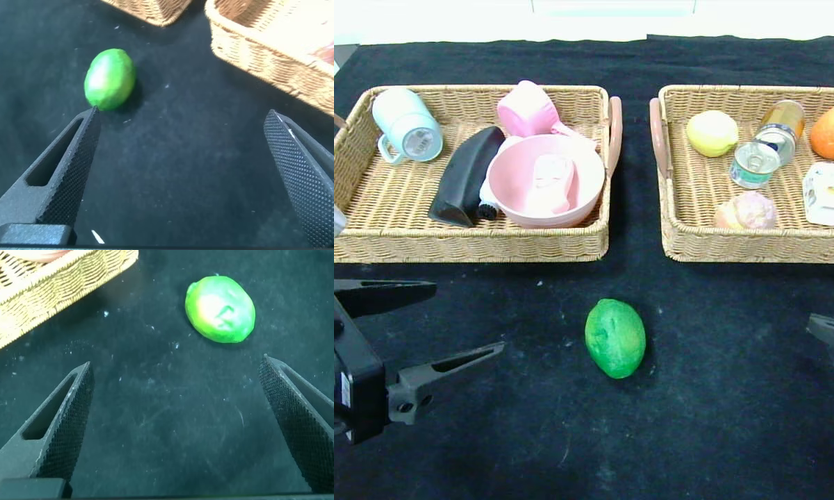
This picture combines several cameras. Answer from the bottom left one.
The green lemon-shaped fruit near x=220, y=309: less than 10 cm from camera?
No.
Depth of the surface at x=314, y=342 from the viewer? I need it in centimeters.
About 31.8 cm from the camera.
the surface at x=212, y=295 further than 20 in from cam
No.
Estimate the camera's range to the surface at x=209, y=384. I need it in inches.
It's roughly 10.7 in from the lens.
